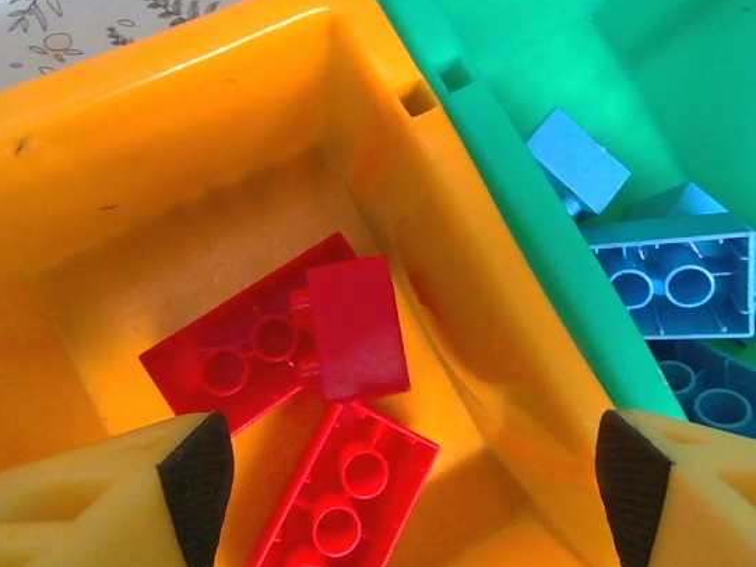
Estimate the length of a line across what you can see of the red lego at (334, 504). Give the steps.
True size ≈ 3.3 cm
Edge pixels: (291, 481), (397, 537)
Apparent size = √((397 - 291)² + (537 - 481)²) = 120 px
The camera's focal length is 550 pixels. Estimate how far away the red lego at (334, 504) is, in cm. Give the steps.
Distance from the camera = focal length × true size / apparent size = 550 × 3.3 / 120 = 15.1 cm
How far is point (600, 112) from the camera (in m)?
0.208
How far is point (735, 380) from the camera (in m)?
0.146
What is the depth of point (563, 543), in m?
0.152
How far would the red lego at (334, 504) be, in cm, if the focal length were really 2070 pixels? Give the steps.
Distance from the camera = focal length × true size / apparent size = 2070 × 3.3 / 120 = 56.9 cm
